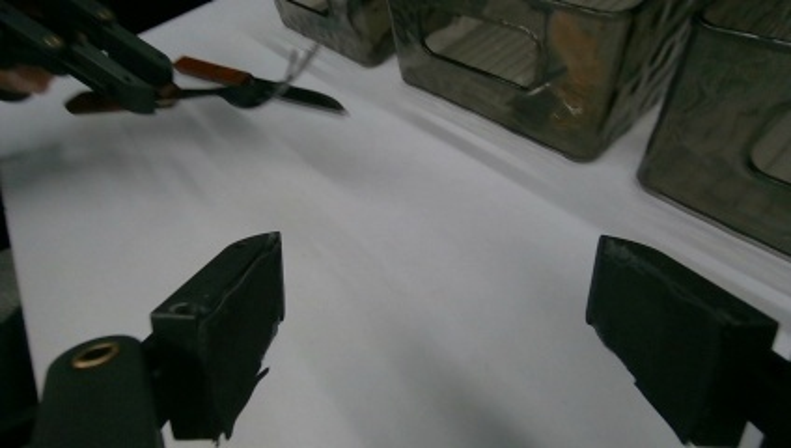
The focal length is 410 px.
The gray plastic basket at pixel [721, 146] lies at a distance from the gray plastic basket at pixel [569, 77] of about 6 centimeters.
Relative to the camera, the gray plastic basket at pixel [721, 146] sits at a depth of 15 centimeters.
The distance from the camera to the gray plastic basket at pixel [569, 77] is 18 centimeters.
